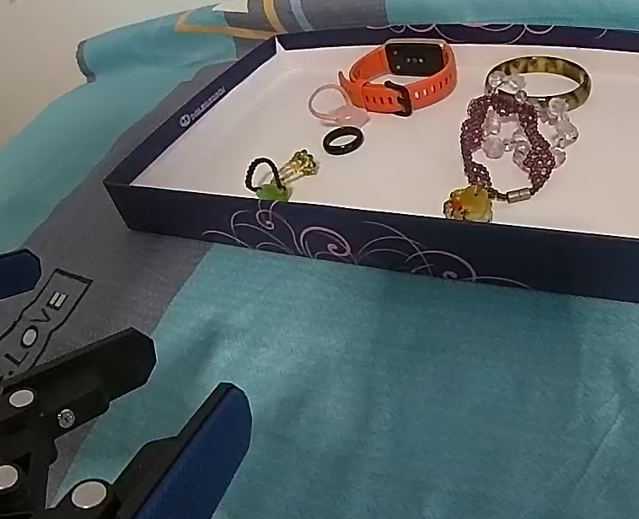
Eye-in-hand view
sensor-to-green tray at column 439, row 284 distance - Not in view.
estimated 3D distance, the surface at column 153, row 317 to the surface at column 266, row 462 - 0.10 meters.
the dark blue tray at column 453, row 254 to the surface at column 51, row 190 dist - 0.32 meters.
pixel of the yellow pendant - column 469, row 203
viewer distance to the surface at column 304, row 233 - 0.21 meters.
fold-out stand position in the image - Fold-out stand not visible.
